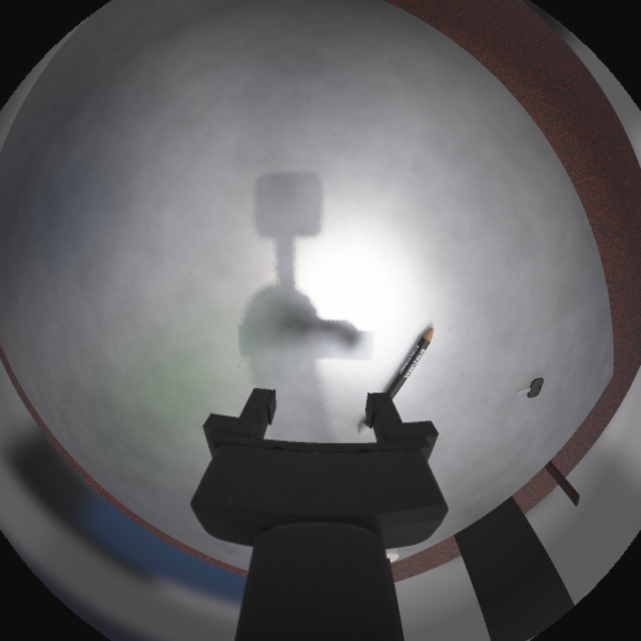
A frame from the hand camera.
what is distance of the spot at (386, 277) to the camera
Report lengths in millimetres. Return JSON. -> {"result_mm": 178}
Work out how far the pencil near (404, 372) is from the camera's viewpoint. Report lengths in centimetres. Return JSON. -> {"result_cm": 18.9}
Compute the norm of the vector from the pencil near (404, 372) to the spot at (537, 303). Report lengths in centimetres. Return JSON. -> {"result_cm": 17.5}
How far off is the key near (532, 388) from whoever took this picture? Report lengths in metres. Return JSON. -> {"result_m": 0.206}
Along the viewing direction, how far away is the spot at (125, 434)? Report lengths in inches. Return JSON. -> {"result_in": 9.1}
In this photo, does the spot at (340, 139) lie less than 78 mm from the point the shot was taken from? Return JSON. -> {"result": false}
